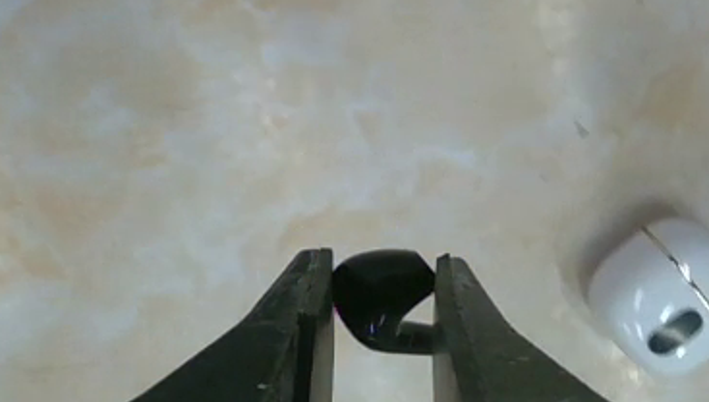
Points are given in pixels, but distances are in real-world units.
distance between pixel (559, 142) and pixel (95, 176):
0.133 m
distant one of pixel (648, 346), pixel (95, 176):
pixel (648, 346)
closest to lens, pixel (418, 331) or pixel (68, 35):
pixel (418, 331)
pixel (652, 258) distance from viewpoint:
0.252 m
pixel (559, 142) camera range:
0.248 m
